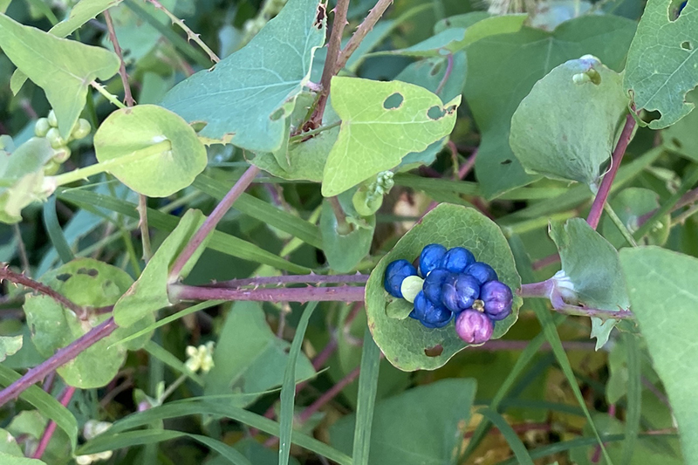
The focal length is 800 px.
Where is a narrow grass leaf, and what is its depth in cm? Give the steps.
Location: (366, 400)
Edges: (360, 464), (367, 328)
Apparent span = sqrt((367 - 360)^2 + (464 - 328)^2) = 136 px
Physical span ≈ 2.8 cm
Depth = focal length * physical span / apparent span = 800 * 2.8 / 136 = 16.5 cm
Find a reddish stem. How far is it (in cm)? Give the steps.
Location: (268, 293)
Edges: (168, 291), (362, 295)
Apparent span = sqrt((362 - 168)^2 + (295 - 291)^2) = 194 px
Physical span ≈ 3.6 cm
Depth = focal length * physical span / apparent span = 800 * 3.6 / 194 = 14.8 cm
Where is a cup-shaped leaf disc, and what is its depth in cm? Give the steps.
Location: (411, 331)
Edges: (390, 361), (482, 215)
Apparent span = sqrt((482 - 390)^2 + (361 - 215)^2) = 173 px
Physical span ≈ 3.2 cm
Depth = focal length * physical span / apparent span = 800 * 3.2 / 173 = 14.8 cm
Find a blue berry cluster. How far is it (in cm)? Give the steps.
Location: (452, 291)
Edges: (388, 264), (508, 315)
Apparent span = sqrt((508 - 388)^2 + (315 - 264)^2) = 130 px
Physical span ≈ 2.2 cm
Depth = focal length * physical span / apparent span = 800 * 2.2 / 130 = 13.5 cm
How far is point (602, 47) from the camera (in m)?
0.19
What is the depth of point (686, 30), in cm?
14.7
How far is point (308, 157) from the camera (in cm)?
15.3
